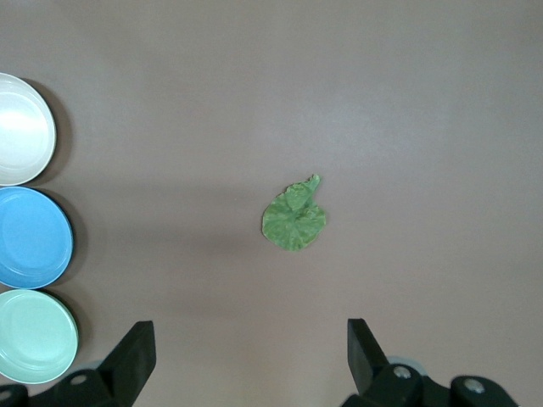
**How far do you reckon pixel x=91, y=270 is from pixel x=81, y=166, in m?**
about 0.205 m

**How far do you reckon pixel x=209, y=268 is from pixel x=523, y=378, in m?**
about 0.658 m

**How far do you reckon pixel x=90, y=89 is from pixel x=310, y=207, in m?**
about 0.458 m

